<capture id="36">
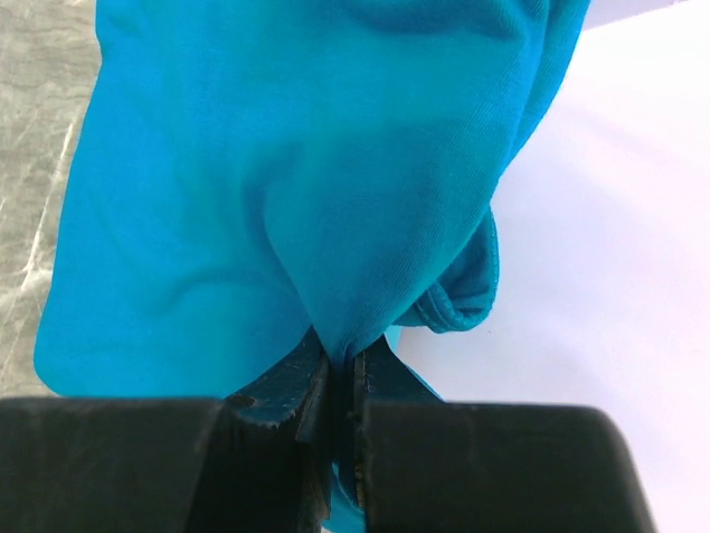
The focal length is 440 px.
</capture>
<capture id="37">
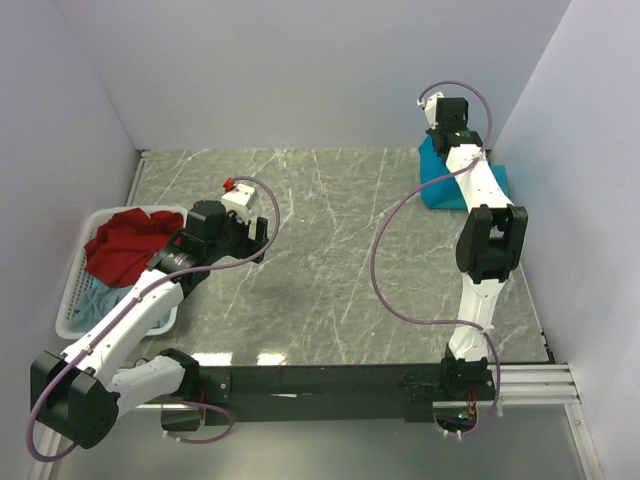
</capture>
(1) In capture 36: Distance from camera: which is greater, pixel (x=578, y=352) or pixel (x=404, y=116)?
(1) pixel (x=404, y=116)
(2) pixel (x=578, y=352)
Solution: 2
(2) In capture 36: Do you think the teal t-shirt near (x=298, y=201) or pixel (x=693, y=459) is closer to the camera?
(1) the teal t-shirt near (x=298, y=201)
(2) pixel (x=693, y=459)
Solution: 1
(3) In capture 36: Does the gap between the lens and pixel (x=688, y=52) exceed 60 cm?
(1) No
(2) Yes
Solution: 1
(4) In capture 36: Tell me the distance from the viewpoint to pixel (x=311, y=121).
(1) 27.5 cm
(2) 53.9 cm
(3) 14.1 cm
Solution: 3
